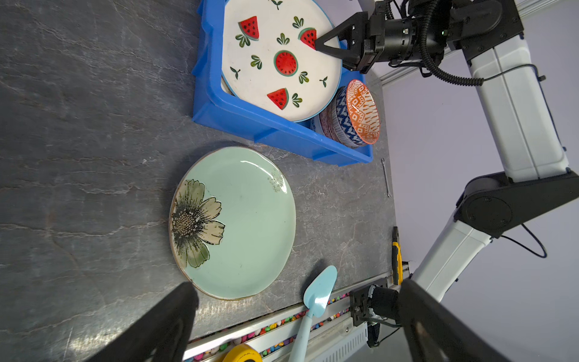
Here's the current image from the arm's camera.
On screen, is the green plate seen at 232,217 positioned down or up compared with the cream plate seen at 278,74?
down
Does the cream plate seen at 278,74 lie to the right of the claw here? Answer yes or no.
no
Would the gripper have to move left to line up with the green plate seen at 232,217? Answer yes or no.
yes
